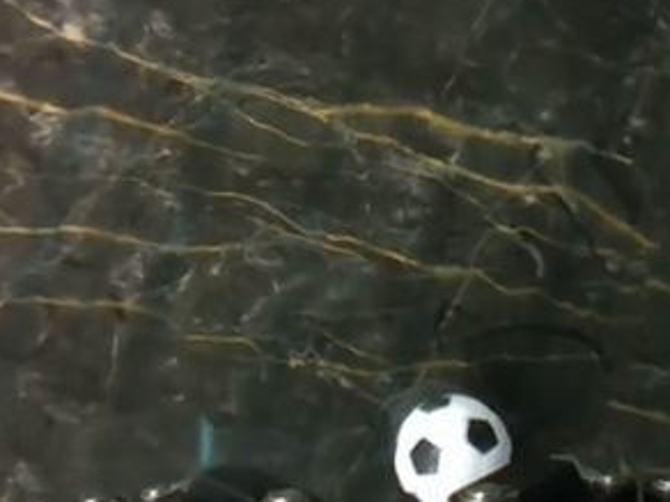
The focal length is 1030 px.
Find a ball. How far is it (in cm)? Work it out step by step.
Location: (455, 445)
Opposite edges: (399, 481), (491, 413)
Apparent size = √((491 - 399)² + (481 - 413)²) = 114 px
Real size ≈ 3.4 cm
Depth = focal length × real size / apparent size = 1030 × 3.4 / 114 = 30.7 cm
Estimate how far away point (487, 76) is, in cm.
33.7
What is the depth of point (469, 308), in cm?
33.3
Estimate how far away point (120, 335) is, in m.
0.325
